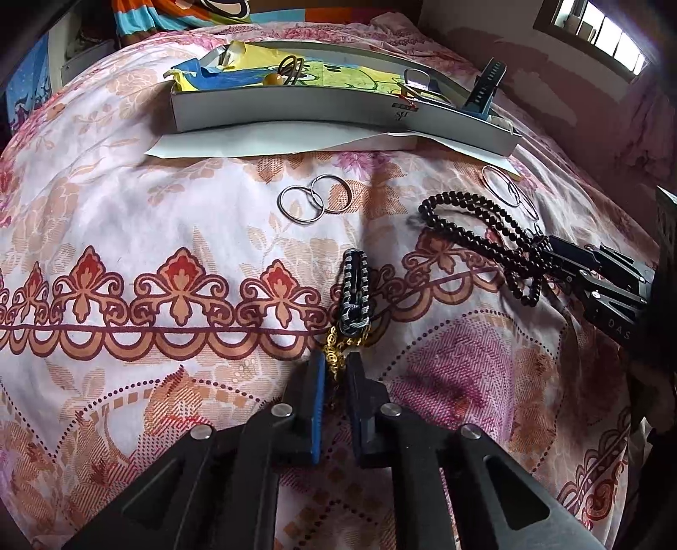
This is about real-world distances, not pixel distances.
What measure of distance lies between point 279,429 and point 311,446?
1.1 cm

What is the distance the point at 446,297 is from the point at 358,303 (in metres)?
0.04

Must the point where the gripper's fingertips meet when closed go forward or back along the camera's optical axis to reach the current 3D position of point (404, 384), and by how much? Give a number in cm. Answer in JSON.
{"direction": "back", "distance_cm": 2.4}

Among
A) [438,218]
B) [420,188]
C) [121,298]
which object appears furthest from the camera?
[420,188]

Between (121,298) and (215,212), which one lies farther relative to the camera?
(215,212)

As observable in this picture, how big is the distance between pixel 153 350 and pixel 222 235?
6.6cm

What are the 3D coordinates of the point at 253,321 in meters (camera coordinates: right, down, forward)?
(-0.038, 0.012, 0.117)

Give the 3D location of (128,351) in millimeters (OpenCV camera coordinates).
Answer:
(-89, 24, 84)

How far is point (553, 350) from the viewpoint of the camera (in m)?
0.12

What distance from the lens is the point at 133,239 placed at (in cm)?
9.4

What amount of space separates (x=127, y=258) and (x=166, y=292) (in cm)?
2.7

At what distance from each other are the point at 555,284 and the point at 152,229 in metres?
0.24

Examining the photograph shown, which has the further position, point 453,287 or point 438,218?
point 438,218

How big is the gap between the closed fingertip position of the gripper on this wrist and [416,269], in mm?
65

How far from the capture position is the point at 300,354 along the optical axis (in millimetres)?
120

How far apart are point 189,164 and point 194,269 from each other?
0.08 metres

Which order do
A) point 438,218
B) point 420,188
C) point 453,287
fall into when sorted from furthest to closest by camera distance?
point 420,188 > point 438,218 > point 453,287

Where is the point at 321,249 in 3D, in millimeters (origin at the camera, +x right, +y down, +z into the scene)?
(-8, -26, 150)

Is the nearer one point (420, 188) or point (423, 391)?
point (423, 391)

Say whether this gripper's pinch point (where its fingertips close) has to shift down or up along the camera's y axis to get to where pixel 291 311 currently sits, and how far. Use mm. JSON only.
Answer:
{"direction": "up", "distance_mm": 27}

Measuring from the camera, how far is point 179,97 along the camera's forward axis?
0.394ft

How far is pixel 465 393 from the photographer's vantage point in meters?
0.09

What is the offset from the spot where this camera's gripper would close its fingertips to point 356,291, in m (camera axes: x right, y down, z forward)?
(0.011, -0.037, 0.006)

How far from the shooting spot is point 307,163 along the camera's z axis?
0.17m

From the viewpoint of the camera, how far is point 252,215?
0.14m

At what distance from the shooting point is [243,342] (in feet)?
0.37

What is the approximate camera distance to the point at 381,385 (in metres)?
0.10
